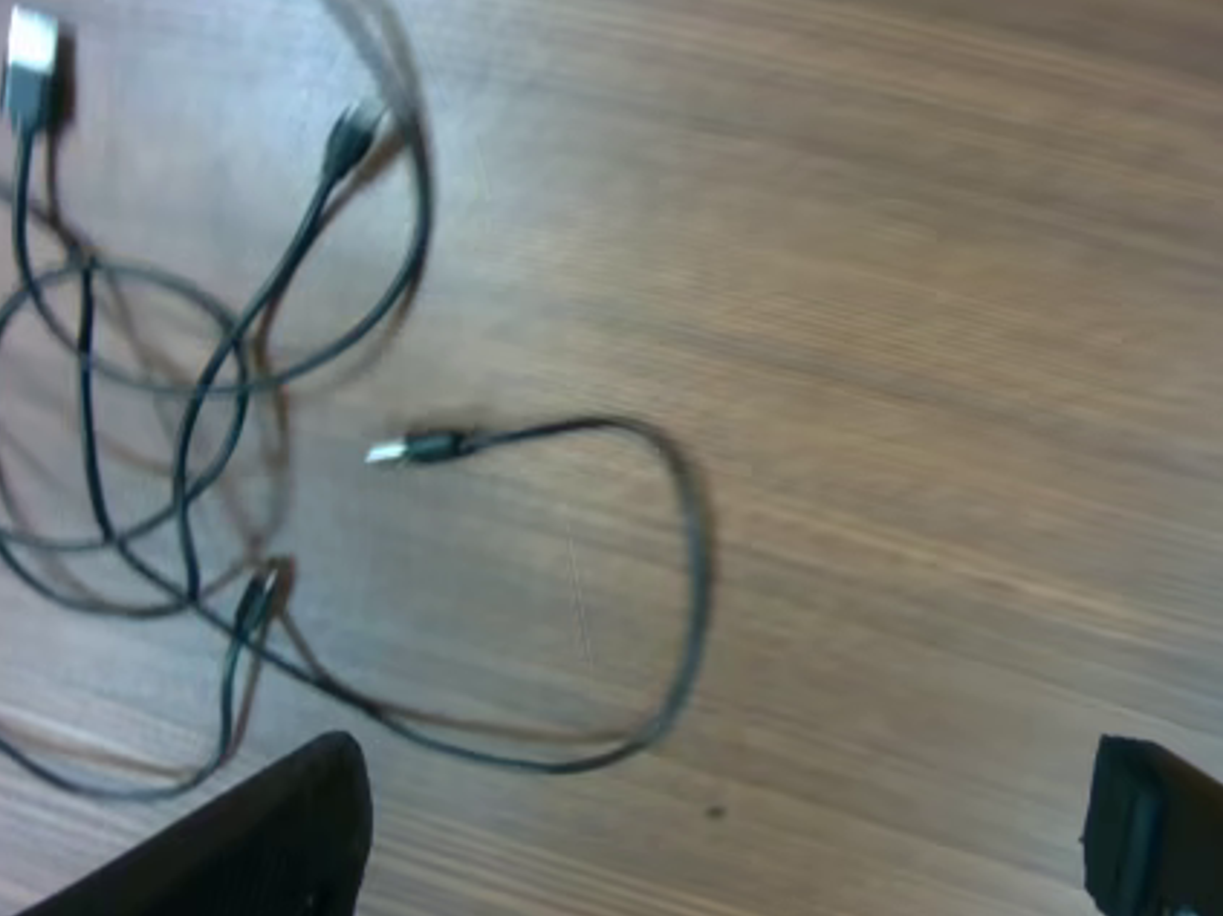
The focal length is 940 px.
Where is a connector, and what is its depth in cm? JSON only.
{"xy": [36, 36], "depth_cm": 28.1}
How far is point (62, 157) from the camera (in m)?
0.290
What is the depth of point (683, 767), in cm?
30.5
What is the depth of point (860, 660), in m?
0.288
